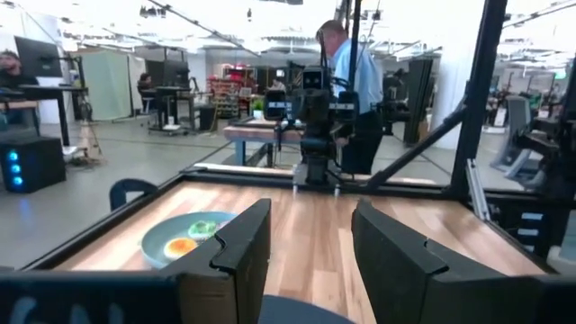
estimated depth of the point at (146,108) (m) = 5.560
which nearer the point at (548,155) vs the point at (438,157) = point at (548,155)
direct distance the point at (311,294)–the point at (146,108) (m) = 6.009
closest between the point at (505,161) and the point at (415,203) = point at (415,203)
